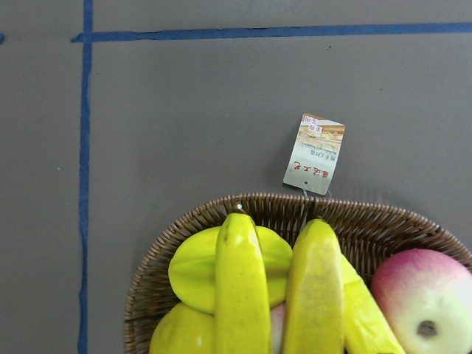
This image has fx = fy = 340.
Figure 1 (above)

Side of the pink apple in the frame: right.
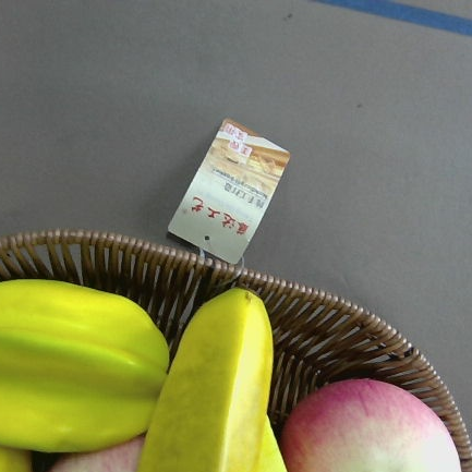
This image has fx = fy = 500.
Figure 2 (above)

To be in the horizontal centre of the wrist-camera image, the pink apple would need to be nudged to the left.
